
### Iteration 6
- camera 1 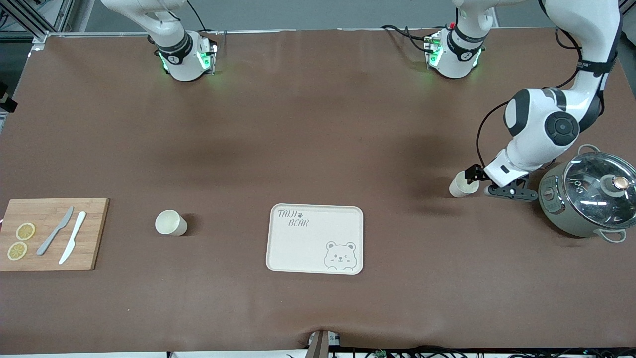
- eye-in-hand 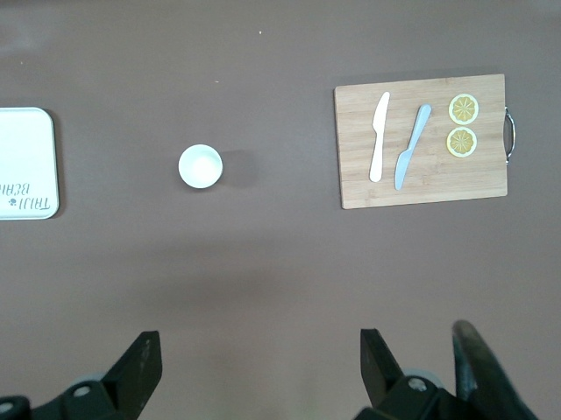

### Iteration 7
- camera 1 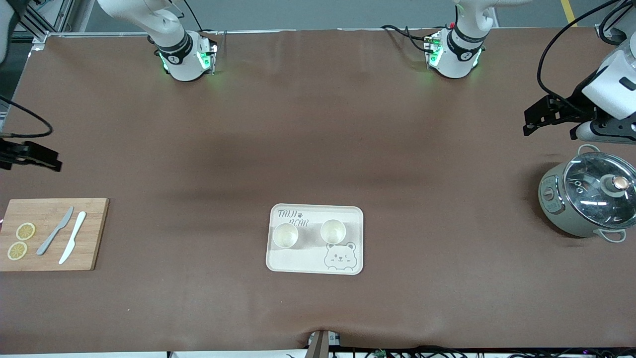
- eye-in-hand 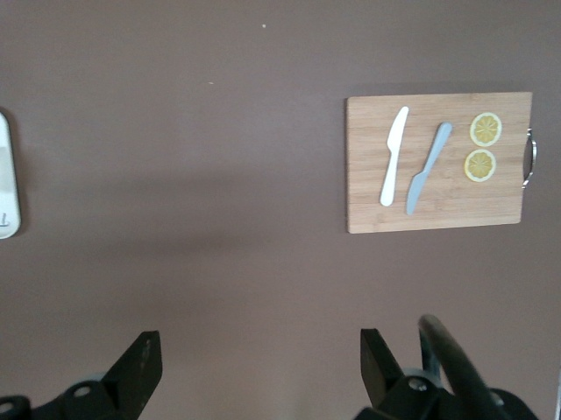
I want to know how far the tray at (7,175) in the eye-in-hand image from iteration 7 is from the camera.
22.1 in
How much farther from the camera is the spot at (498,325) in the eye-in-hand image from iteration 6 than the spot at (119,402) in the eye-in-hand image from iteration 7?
23.1 in
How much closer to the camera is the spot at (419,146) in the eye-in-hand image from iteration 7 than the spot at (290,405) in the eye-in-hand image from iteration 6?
4.9 in
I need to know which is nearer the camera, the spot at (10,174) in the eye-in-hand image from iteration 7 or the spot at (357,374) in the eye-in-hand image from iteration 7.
the spot at (10,174) in the eye-in-hand image from iteration 7
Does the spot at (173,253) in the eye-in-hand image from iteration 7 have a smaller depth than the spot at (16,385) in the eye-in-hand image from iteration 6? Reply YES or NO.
YES
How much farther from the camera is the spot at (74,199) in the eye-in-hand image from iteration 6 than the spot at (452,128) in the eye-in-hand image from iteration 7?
3.7 in
